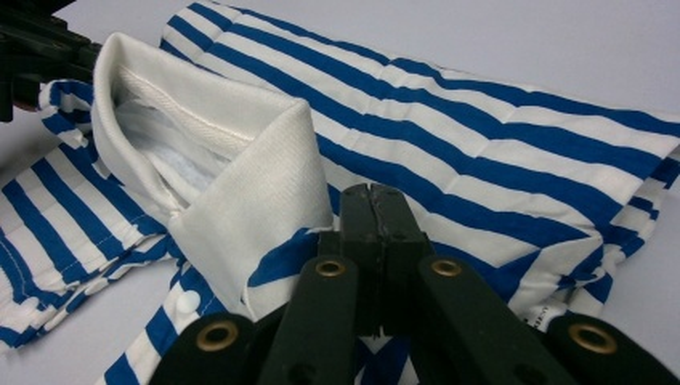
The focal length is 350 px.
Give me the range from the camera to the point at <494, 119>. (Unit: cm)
16
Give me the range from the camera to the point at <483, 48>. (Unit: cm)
19
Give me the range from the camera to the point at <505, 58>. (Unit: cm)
18
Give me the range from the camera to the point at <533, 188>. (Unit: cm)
13
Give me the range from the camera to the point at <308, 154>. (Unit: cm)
9
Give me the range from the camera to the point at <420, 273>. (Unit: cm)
7
